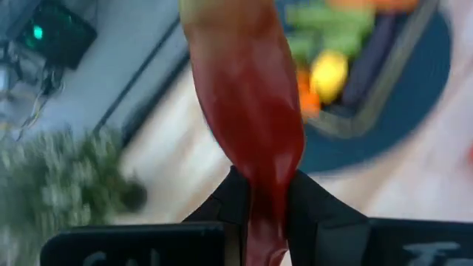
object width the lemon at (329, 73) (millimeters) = 44
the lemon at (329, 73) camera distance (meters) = 0.31
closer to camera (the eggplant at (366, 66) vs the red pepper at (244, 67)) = red pepper
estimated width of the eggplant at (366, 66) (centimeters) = 3
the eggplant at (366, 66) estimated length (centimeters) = 14
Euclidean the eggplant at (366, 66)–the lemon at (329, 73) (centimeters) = 5
